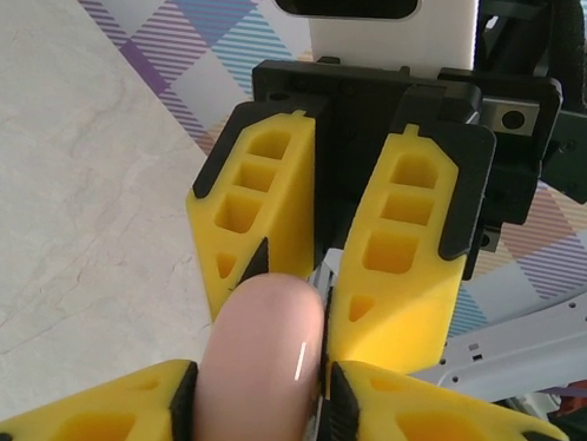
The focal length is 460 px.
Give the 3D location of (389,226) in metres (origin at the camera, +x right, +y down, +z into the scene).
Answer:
(0.021, 0.001, 0.105)

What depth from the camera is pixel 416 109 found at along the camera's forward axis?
124 mm

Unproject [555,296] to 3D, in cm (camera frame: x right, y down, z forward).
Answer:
(40.3, 11.7, 74.0)

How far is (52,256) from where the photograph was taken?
36.6 cm

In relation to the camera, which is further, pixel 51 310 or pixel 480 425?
pixel 51 310

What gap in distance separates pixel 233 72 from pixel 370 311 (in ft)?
2.03

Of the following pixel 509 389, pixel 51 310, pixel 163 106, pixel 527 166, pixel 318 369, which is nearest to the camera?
pixel 318 369

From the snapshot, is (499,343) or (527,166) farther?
(499,343)

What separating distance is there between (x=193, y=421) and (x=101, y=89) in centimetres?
52.8

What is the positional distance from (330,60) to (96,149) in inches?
15.00

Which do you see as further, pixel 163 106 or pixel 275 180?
pixel 163 106

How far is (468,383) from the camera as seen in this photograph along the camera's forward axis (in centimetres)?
41.9

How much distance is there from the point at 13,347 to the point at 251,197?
28.0 cm

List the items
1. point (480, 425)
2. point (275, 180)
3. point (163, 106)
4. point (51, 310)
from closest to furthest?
1. point (480, 425)
2. point (275, 180)
3. point (51, 310)
4. point (163, 106)

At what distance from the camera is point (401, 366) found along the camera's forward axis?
0.11 m

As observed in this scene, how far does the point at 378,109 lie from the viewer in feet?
0.46

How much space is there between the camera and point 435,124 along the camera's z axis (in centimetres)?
12.1

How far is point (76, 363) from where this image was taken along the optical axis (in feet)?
1.11

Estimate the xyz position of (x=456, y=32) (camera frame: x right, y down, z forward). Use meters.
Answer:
(0.048, -0.055, 0.138)

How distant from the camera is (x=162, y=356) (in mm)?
409

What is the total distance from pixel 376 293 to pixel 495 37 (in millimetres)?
182

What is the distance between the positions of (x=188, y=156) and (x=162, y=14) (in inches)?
8.50

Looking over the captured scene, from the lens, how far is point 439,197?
0.11 metres
